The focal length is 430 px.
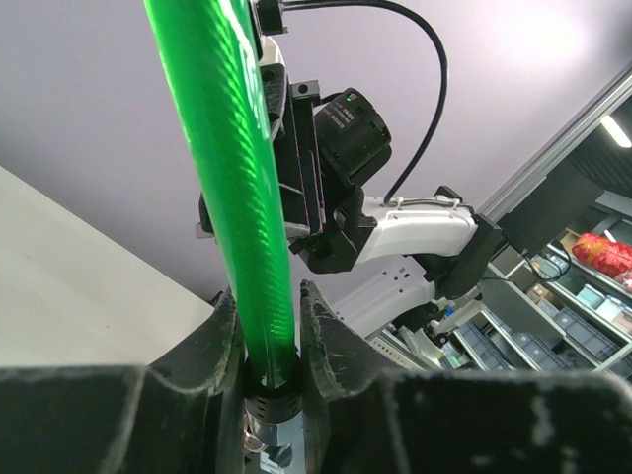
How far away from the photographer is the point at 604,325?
3.716 meters

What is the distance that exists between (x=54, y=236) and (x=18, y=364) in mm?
245

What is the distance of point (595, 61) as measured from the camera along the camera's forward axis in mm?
807

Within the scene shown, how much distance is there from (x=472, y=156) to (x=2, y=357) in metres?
0.805

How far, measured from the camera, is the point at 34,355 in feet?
1.416

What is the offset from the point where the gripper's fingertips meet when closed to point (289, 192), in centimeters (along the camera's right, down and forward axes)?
(-0.2, -4.4, 9.5)

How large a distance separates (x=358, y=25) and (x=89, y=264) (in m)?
0.580

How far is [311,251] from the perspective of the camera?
367 mm

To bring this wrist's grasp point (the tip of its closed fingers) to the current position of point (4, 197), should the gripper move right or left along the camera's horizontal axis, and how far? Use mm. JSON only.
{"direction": "left", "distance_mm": 450}

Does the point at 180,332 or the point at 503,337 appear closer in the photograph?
the point at 180,332

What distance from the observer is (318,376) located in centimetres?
6.8

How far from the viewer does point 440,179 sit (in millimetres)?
845

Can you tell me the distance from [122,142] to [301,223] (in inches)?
23.21

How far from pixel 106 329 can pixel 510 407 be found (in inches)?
23.54

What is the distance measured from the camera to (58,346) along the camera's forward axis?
1.529 ft

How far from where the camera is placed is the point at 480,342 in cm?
430.3

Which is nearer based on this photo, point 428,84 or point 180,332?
point 180,332

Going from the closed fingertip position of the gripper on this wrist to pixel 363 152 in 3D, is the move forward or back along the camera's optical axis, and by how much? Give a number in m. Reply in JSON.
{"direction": "forward", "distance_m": 0.190}

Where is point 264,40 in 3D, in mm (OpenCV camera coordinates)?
(-34, -126, 270)

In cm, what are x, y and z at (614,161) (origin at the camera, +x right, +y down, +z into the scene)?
(279.0, -71.0, 419.4)

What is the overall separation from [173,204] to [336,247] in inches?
19.57

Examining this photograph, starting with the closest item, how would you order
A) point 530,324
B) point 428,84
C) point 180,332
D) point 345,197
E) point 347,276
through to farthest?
point 345,197 < point 180,332 < point 428,84 < point 347,276 < point 530,324

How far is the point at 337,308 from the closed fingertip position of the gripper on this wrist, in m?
0.427

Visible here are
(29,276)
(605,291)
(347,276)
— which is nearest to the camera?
(29,276)

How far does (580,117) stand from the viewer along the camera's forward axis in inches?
32.94

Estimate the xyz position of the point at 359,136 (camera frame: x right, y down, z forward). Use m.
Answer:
(0.033, -0.077, 0.332)
